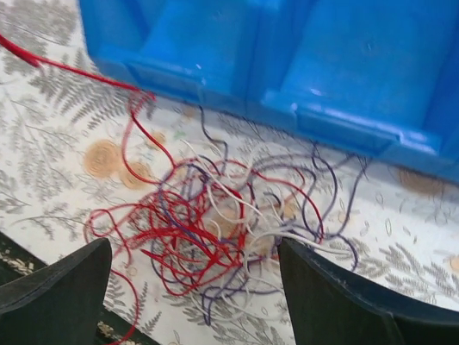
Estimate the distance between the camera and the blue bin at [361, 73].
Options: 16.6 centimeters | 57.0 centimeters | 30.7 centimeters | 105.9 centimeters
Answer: 30.7 centimeters
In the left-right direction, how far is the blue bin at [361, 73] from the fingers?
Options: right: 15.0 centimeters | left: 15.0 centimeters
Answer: right: 15.0 centimeters
